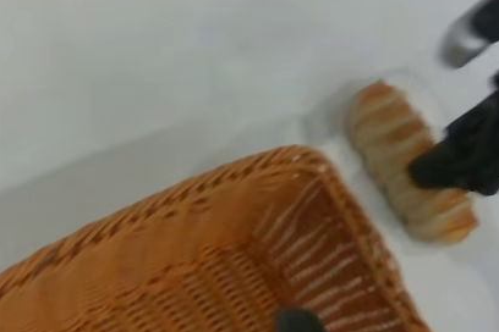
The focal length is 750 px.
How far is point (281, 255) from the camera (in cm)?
53.5
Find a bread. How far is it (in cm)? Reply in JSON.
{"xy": [389, 133], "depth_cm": 60.7}
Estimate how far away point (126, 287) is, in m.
0.487
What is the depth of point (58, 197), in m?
0.516
